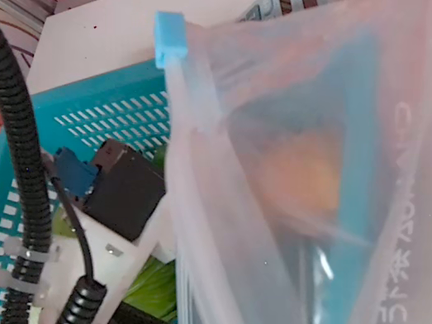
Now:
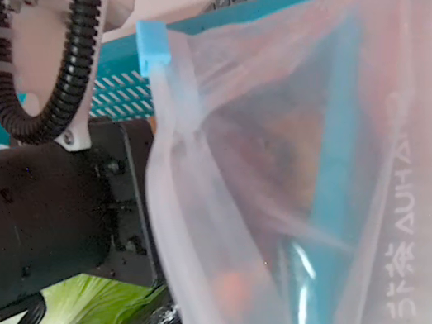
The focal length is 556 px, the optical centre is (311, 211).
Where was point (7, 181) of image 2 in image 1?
moved
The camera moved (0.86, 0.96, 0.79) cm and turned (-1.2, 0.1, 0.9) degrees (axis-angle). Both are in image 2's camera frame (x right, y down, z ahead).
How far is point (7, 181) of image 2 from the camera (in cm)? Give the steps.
In image 1: it moved, so can't triangulate
Depth ≈ 20.5 cm
